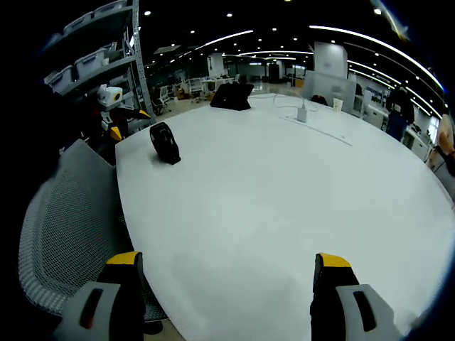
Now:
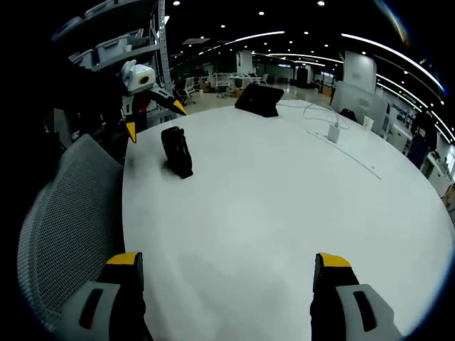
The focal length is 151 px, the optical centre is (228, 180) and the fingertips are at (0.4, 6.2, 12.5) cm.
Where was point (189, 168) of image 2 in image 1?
[177, 155]
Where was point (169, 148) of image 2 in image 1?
[158, 141]
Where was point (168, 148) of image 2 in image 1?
[156, 141]
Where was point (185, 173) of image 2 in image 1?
[173, 160]
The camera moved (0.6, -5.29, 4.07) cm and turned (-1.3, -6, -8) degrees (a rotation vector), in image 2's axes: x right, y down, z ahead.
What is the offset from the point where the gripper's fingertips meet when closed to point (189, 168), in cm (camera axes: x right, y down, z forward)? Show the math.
Same point in image 1: (177, 155)
Lens distortion: too large to triangulate
Depth by eye ≈ 29.7 cm
Right of the camera ≈ -7.9 cm
Down from the camera ≈ -2.4 cm
Offset = (right, down, depth) - fingertips = (-7.9, -2.4, 29.7) - (0.4, 6.2, 12.5) = (-8.3, -8.6, 17.2) cm
If I closed now, would that point be between the fingertips? no
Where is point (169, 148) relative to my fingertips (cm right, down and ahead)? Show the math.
Same point in image 1: (158, 141)
Lens distortion: too large to triangulate
Depth by eye ≈ 28.4 cm
Right of the camera ≈ -11.9 cm
Down from the camera ≈ -6.4 cm
Offset = (right, down, depth) - fingertips = (-11.9, -6.4, 28.4) - (0.4, 6.2, 12.5) = (-12.3, -12.6, 15.9) cm
If I closed now, would that point be between the fingertips? no
